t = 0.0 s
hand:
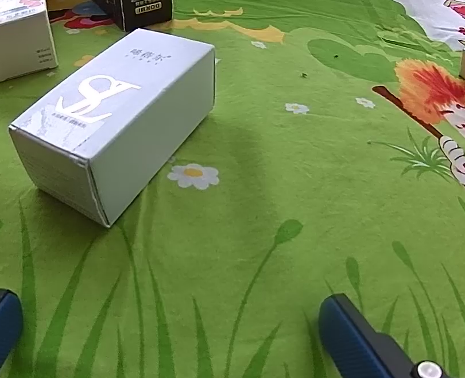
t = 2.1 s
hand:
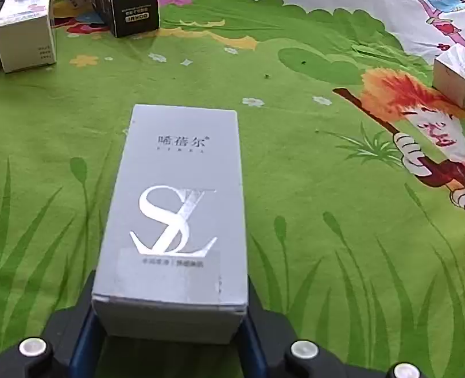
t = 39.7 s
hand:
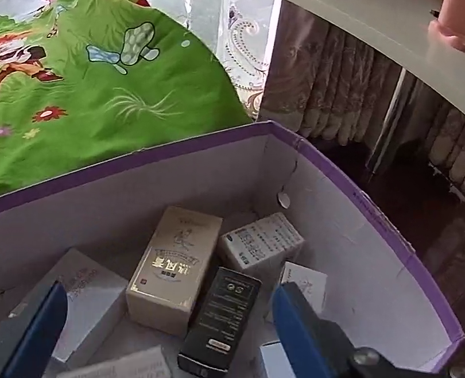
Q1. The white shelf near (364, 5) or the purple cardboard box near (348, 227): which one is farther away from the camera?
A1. the white shelf

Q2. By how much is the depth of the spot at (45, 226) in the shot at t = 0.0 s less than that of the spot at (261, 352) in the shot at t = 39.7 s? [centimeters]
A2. 11.8 cm

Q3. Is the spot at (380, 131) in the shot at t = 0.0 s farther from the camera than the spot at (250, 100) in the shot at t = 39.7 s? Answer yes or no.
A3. no

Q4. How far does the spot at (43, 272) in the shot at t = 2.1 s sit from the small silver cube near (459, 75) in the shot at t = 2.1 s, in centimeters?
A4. 33.0 cm

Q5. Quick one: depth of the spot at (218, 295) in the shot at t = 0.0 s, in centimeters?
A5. 11.7 cm

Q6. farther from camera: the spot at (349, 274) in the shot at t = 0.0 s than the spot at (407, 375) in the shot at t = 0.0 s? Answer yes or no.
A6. yes

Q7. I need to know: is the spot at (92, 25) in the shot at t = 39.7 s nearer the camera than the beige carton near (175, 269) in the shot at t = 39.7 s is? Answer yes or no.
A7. no

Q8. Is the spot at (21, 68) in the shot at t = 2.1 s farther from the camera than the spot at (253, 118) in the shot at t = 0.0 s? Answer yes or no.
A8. yes

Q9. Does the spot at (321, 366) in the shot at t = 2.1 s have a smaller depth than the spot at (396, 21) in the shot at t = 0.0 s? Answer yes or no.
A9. yes

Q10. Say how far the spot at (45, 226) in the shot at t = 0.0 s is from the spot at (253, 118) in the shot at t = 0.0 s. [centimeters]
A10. 11.0 cm

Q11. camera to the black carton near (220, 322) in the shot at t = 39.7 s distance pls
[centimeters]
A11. 25.4 cm

